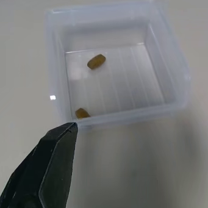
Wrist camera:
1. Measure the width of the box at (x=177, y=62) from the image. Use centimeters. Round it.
My estimate is 12cm.
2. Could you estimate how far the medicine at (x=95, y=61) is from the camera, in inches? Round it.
About 8in from the camera.
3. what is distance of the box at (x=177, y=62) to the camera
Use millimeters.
Maybe 214mm.
